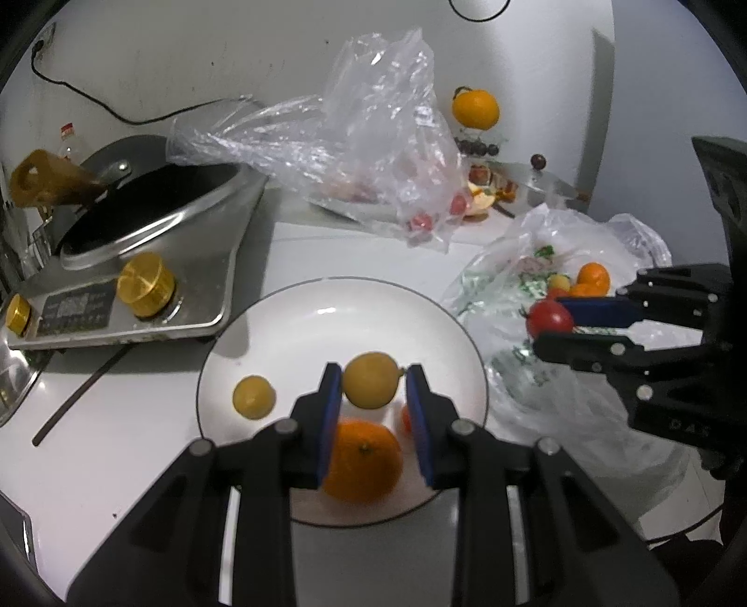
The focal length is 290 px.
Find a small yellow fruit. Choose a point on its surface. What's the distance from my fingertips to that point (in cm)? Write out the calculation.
Where the fingertips would meet: pixel (370, 376), depth ≈ 13.1 cm
Small yellow fruit: pixel (371, 379), depth ≈ 11.1 cm
Ahead = object depth − fingertip depth = 11.1 − 13.1 = -2.0 cm
Right of the fingertips ≈ 0.0 cm
Down from the fingertips ≈ -0.4 cm
Straight-line distance = √(ahead² + right² + down²) = √((-2.0)² + 0.0² + (-0.4)²) = 2.0 cm
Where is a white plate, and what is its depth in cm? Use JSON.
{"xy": [299, 322], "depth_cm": 21.3}
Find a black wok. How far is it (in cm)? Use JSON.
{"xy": [143, 220], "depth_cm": 19.4}
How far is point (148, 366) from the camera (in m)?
0.19
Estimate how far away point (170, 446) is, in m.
0.14
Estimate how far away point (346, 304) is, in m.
0.22
